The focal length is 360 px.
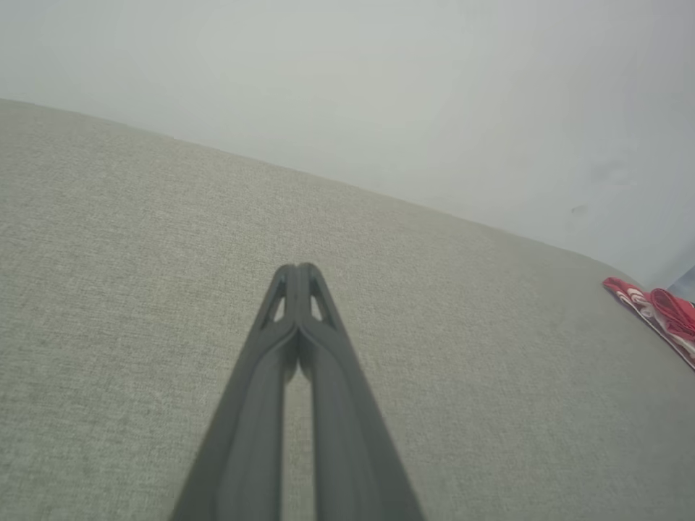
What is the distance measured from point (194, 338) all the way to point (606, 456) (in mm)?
304

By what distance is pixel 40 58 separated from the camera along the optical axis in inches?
18.45

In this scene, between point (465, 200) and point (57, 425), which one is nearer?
point (57, 425)

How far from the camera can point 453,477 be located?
214 mm

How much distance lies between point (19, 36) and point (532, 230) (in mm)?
1052

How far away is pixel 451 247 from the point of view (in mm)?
432

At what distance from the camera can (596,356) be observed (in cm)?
36.4

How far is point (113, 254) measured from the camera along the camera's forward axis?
0.224 meters

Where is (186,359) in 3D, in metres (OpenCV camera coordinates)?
(-0.090, 0.056, 0.192)

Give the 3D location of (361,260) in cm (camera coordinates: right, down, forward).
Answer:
(1.3, -0.1, 33.4)

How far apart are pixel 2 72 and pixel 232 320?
0.613 metres

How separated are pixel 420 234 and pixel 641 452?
269 mm

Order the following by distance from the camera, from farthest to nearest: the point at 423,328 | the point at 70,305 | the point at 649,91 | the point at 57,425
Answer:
the point at 649,91, the point at 423,328, the point at 70,305, the point at 57,425

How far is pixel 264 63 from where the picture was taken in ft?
1.771

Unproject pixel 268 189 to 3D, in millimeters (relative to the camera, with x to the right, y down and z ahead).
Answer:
(-87, -79, 386)

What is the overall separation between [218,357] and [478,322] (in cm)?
23.1

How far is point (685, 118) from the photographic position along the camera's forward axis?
0.763 m

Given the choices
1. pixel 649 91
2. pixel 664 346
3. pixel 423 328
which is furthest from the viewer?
pixel 649 91

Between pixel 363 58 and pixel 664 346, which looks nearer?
pixel 664 346

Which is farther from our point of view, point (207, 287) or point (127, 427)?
point (207, 287)

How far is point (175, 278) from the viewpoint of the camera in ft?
0.755

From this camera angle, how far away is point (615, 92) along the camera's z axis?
693mm

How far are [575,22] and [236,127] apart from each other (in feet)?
1.945
